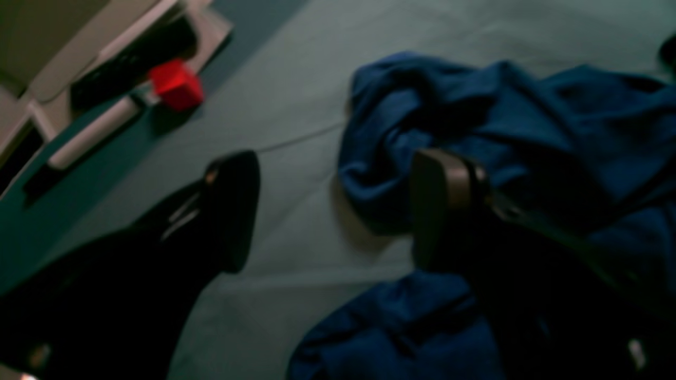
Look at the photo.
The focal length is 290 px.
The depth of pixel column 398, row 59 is 24 cm.
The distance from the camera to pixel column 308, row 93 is 26 cm.
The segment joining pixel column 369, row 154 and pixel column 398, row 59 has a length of 9 cm.
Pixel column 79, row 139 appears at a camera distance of 28 cm.
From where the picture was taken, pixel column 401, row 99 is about 22 cm away.
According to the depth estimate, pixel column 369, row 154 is 22 cm from the camera.
